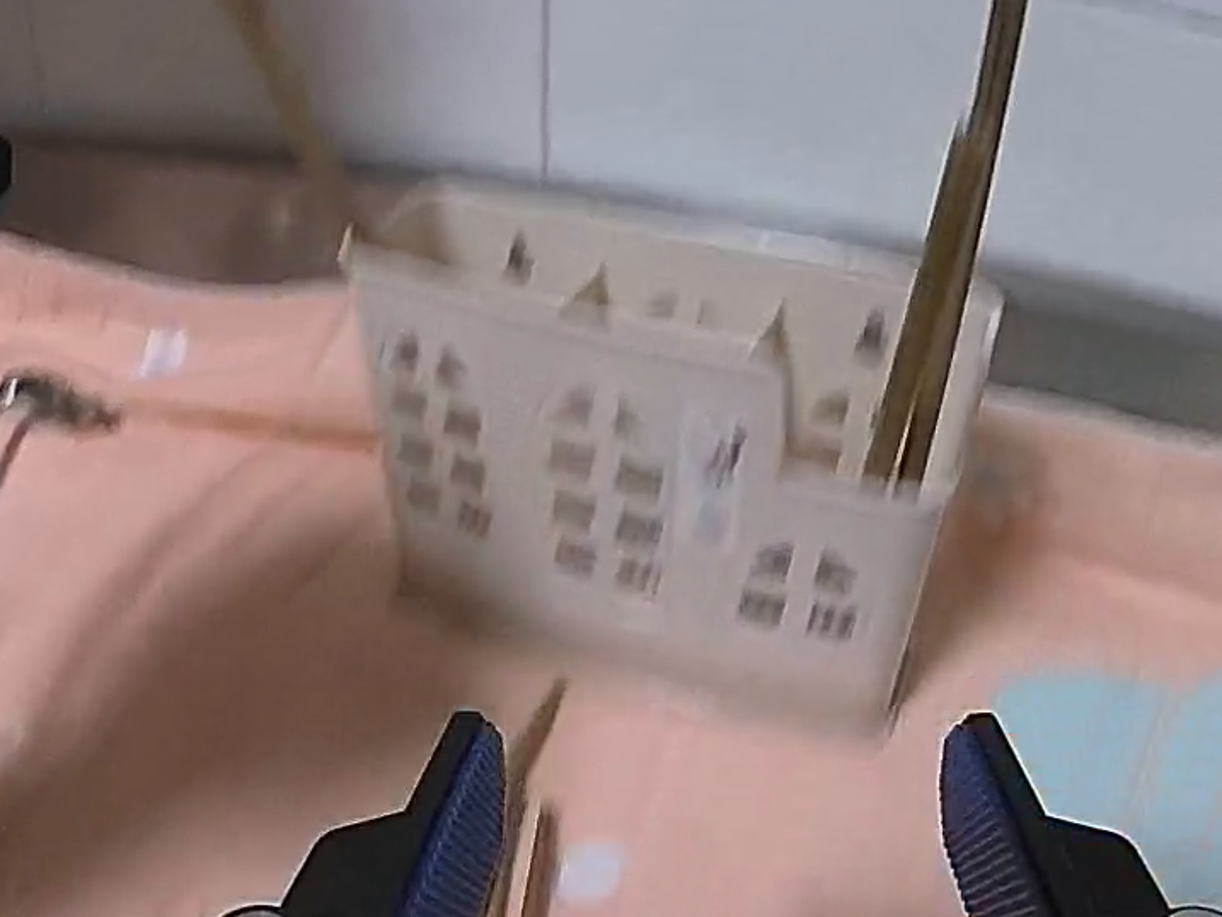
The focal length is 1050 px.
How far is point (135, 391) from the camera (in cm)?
45.7
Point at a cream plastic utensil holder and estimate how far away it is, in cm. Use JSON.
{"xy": [617, 411], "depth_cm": 29.0}
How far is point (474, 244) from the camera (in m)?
0.35
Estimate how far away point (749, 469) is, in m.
0.29
